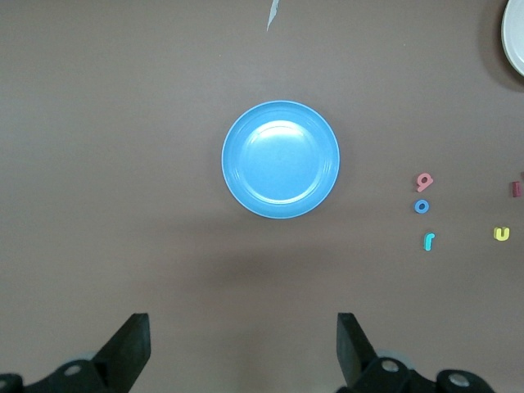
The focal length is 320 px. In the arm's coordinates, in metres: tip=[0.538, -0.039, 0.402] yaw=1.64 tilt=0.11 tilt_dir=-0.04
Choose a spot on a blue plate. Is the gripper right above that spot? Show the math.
Blue plate: pixel (281, 160)
Going straight down, the gripper lands at: (261, 190)
Error right in the picture ≈ 0.036 m
Error up in the picture ≈ 0.053 m
Picture right, in the arm's axes = (cos(yaw), sin(yaw)) = (cos(1.64), sin(1.64)) = (-0.069, 0.998)
Picture up, in the arm's axes = (-sin(yaw), cos(yaw)) = (-0.998, -0.069)
Move = error right × picture right + error up × picture up = 0.036 × (-0.069, 0.998) + 0.053 × (-0.998, -0.069) = (-0.055, 0.032) m
New position = tip + move = (0.538, -0.039) + (-0.055, 0.032) = (0.483, -0.007) m
Length of the move = √((-0.055)² + 0.032²) = 0.064 m
Lined up (within 0.02 m)? 0.064 ≥ 0.02, so no
